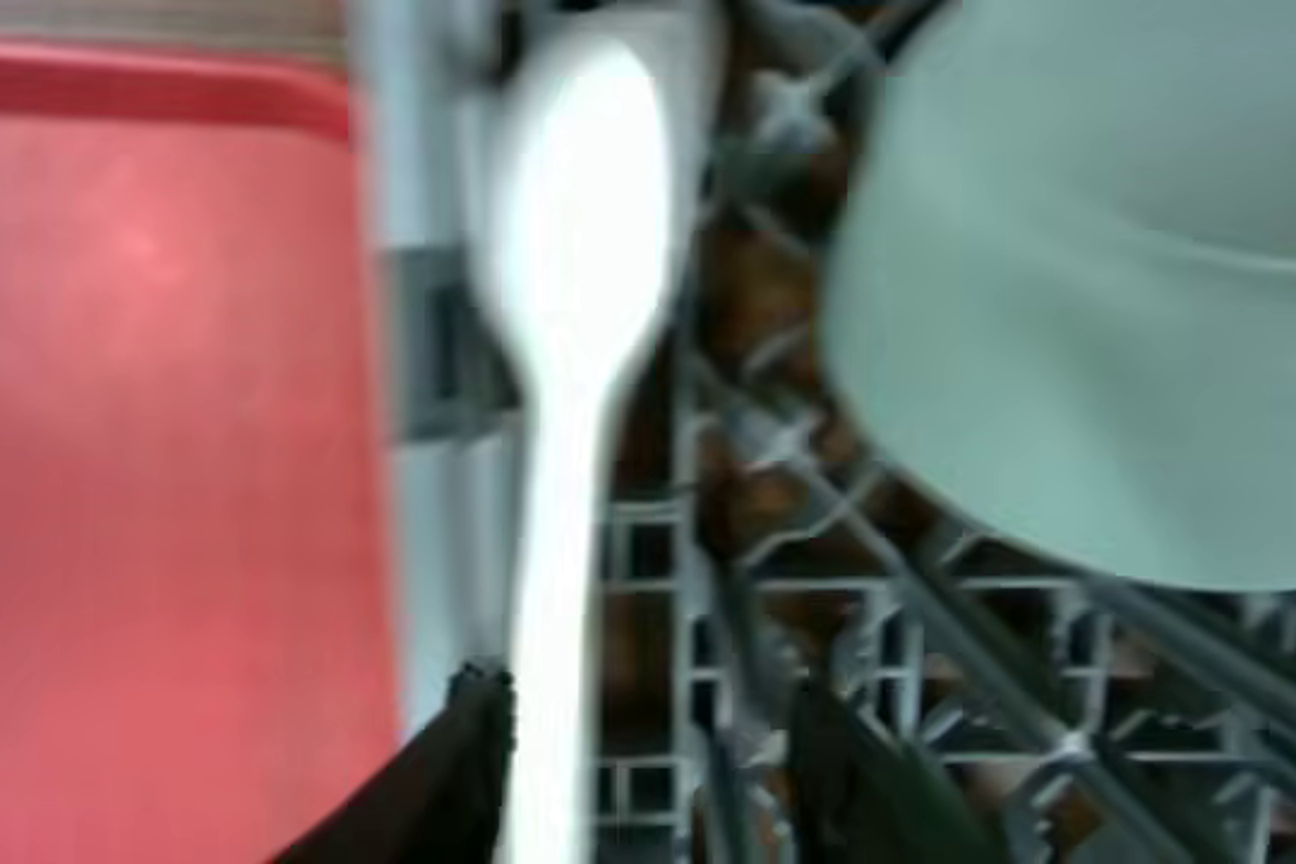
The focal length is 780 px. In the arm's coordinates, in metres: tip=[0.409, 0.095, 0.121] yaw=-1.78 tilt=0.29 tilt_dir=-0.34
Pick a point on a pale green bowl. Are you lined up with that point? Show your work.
Pale green bowl: pixel (1136, 289)
Spot straight below the gripper: (633, 499)
Offset right in the picture ~ 0.073 m
Offset up in the picture ~ 0.052 m
Picture right, in the arm's axes = (cos(yaw), sin(yaw)) = (cos(-1.78), sin(-1.78)) = (-0.208, -0.978)
Picture up, in the arm's axes = (-sin(yaw), cos(yaw)) = (0.978, -0.208)
Move = offset right * picture right + offset up * picture up = 0.073 * (-0.208, -0.978) + 0.052 * (0.978, -0.208) = (0.036, -0.082) m
Target = tip + move = (0.409, 0.095) + (0.036, -0.082) = (0.445, 0.013) m
Distance to move = sqrt(0.036**2 + (-0.082)**2) = 0.090 m
Lined up (within 0.02 m)? 0.090 >= 0.02, so no
